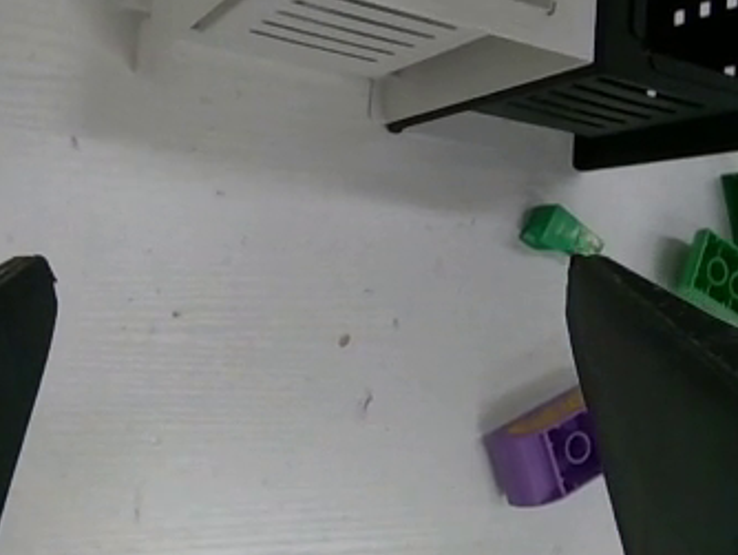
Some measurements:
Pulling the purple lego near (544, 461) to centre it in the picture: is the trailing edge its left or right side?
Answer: Right
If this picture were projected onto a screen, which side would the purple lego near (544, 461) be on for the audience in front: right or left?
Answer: Right
